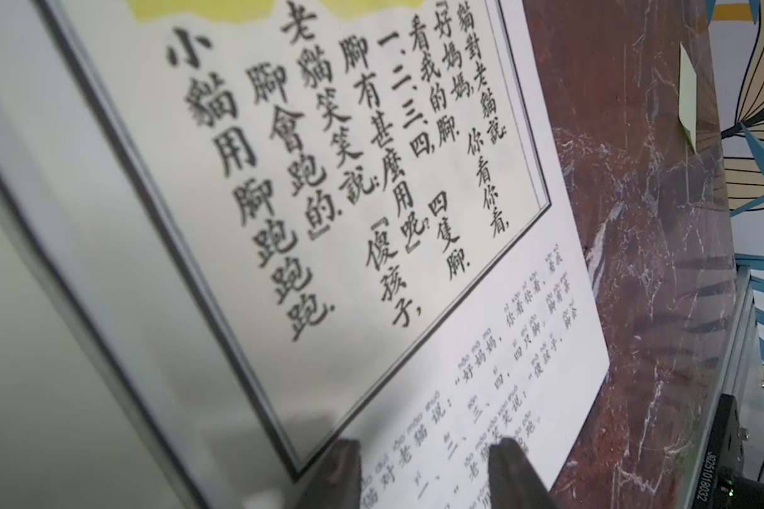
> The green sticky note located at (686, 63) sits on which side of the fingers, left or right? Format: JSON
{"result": "right"}
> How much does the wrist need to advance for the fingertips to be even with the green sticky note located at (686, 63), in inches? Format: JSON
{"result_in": 11.8}
